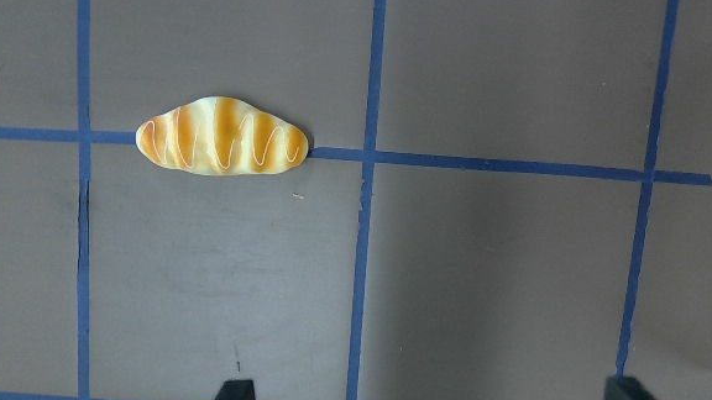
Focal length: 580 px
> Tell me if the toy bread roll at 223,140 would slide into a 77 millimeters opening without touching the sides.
Yep.
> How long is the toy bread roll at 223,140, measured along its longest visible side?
121 millimeters.
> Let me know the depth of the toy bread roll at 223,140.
406 millimeters.
